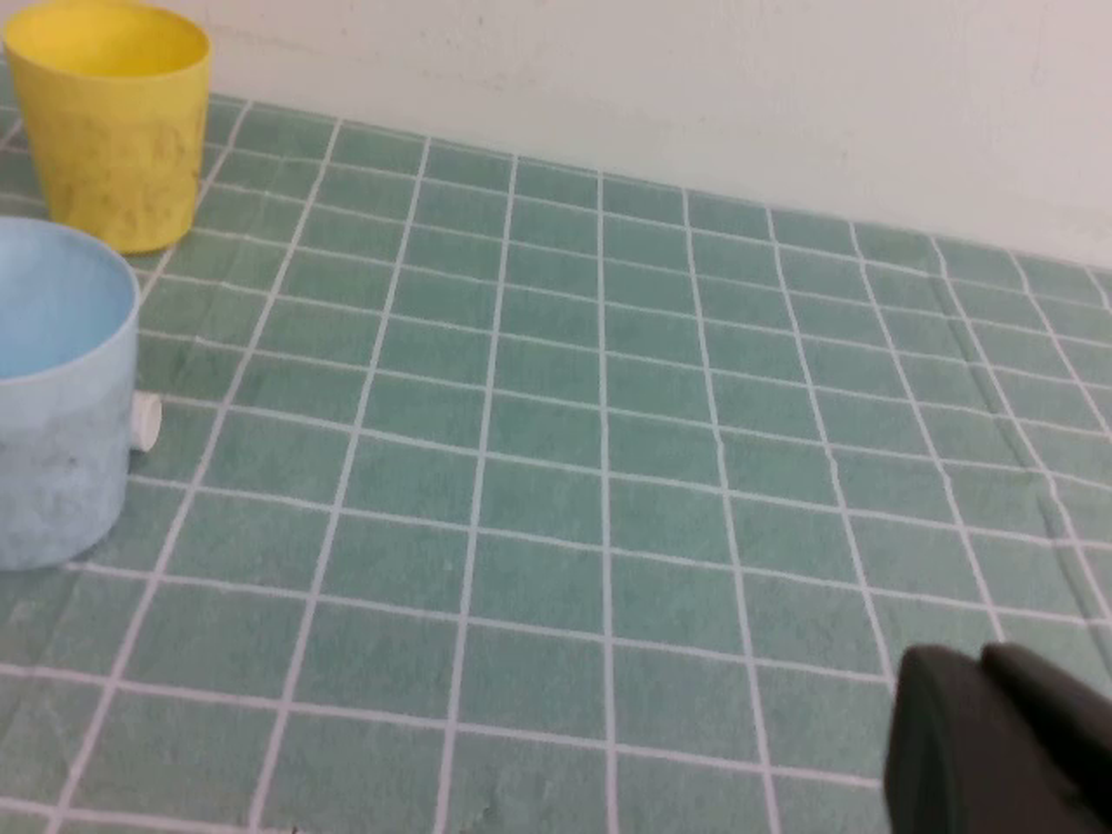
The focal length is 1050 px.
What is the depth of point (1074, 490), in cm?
47.5
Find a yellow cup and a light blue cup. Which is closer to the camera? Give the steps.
Yellow cup: at (113, 124), depth ≈ 41.6 cm
Light blue cup: at (61, 417), depth ≈ 28.5 cm
Comparison: 28.5 < 41.6
Closer: light blue cup
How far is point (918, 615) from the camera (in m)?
0.395
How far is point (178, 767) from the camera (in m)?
0.292
